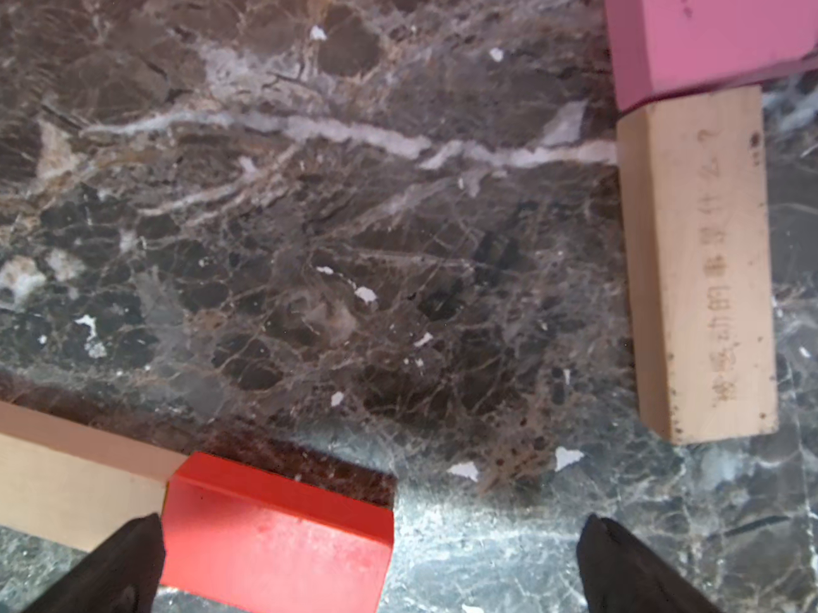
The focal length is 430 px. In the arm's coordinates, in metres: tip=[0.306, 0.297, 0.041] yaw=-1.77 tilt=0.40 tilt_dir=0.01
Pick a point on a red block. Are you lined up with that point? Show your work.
Red block: pixel (278, 547)
Where the gripper would land: (373, 511)
Offset right in the image ≈ -0.023 m
Offset up in the image ≈ -0.008 m
Image right, in the arm's axes = (cos(yaw), sin(yaw)) = (cos(-1.77), sin(-1.77)) = (-0.198, -0.980)
Image up, in the arm's axes = (-sin(yaw), cos(yaw)) = (0.980, -0.198)
Move = offset right × image right + offset up × image up = -0.023 × (-0.198, -0.980) + (-0.008) × (0.980, -0.198) = (-0.003, 0.024) m
Goal = tip + move = (0.306, 0.297) + (-0.003, 0.024) = (0.303, 0.321) m
Distance to move = √((-0.003)² + 0.024²) = 0.024 m
Lined up (within 0.02 m)? 0.024 ≥ 0.02, so no
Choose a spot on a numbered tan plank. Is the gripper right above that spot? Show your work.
Numbered tan plank: pixel (691, 145)
Where the gripper would land: (373, 511)
Offset right in the image ≈ 0.071 m
Offset up in the image ≈ 0.083 m
Image right, in the arm's axes = (cos(yaw), sin(yaw)) = (cos(-1.77), sin(-1.77)) = (-0.198, -0.980)
Image up, in the arm's axes = (-sin(yaw), cos(yaw)) = (0.980, -0.198)
Move = offset right × image right + offset up × image up = 0.071 × (-0.198, -0.980) + 0.083 × (0.980, -0.198) = (0.067, -0.086) m
Goal = tip + move = (0.306, 0.297) + (0.067, -0.086) = (0.373, 0.211) m
Distance to move = √(0.067² + (-0.086)²) = 0.109 m
Lined up (within 0.02 m)? 0.109 ≥ 0.02, so no
